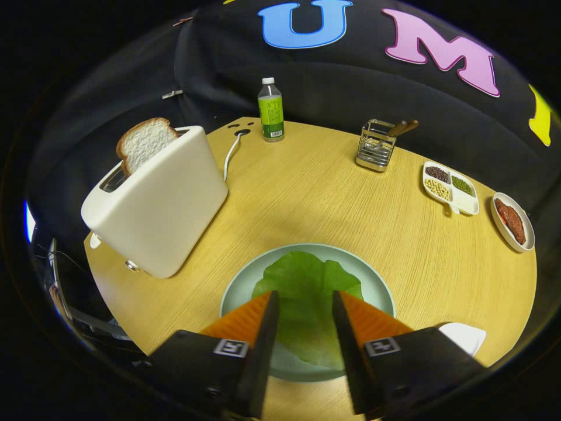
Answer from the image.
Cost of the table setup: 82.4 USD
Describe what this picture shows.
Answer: A gripper with black and orange fingers reaches over a round plate holding a green leaf, on a wooden-topped table with a toaster, a bottle, a small wire basket and dishes of food.
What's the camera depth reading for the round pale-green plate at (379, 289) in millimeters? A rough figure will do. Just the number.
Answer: 192
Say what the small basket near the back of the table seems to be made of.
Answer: It seems to be made of metal wire.
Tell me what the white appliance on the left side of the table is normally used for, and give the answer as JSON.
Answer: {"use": "toasting slices of bread"}
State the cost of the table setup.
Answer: 82.4 USD
